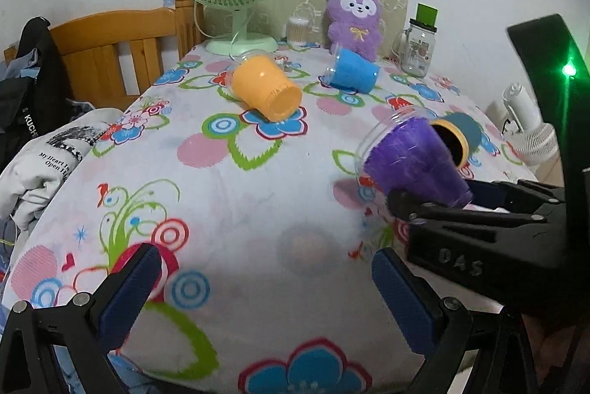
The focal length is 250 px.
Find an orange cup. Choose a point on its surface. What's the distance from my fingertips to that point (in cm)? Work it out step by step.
Where the fingertips would meet: pixel (263, 238), depth ≈ 13.1 cm
Orange cup: pixel (256, 80), depth ≈ 28.5 cm
Forward = object depth − fingertip depth = 28.5 − 13.1 = 15.4 cm
Right of the fingertips ≈ -0.9 cm
Down from the fingertips ≈ -14.2 cm
Straight-line distance = √(forward² + right² + down²) = √(15.4² + (-0.9)² + (-14.2)²) = 21.0 cm
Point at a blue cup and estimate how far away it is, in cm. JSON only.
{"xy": [350, 71], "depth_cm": 36.5}
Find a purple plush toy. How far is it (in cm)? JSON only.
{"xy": [353, 8], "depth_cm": 48.4}
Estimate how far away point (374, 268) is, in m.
0.11
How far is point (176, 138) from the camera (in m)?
0.28
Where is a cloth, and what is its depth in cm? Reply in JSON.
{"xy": [265, 228], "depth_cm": 19.5}
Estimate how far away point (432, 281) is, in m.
0.15
